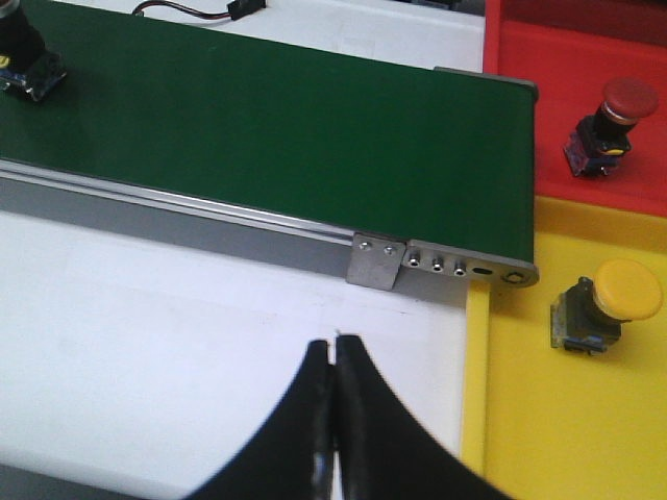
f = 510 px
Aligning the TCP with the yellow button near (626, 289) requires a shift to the right.
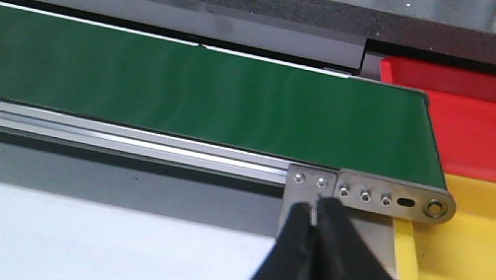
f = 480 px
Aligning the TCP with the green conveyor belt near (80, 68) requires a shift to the left.
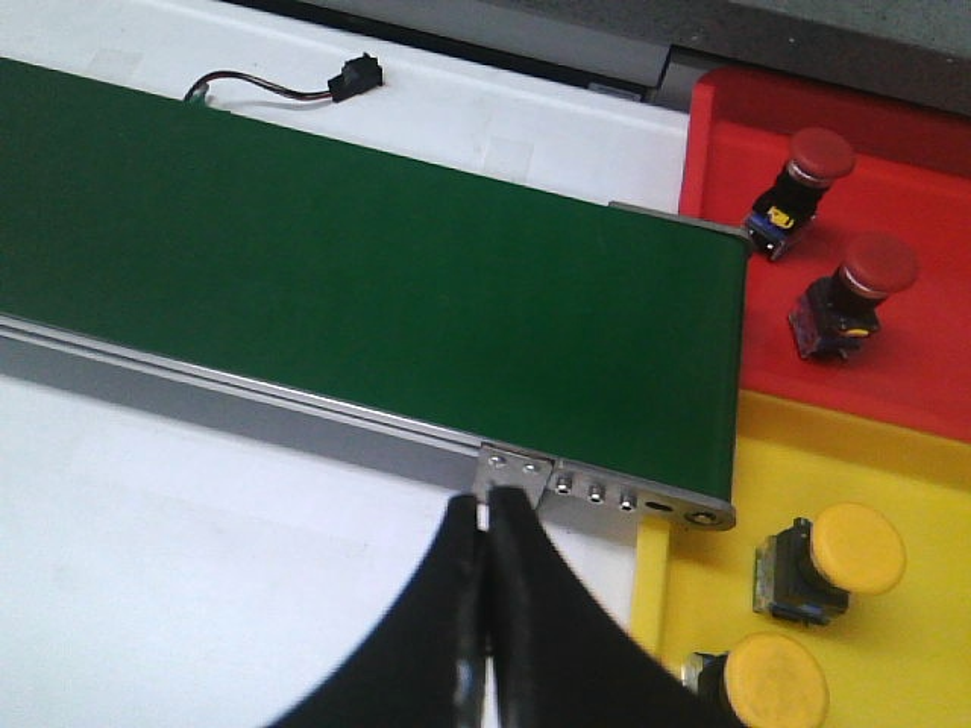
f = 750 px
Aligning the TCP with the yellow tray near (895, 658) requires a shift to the right.
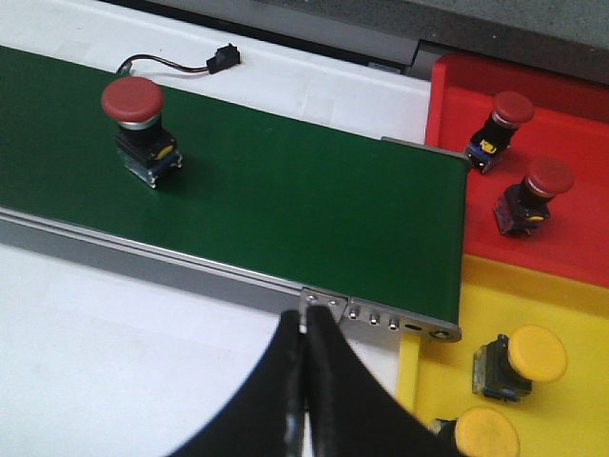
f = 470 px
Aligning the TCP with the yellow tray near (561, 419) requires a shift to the right.
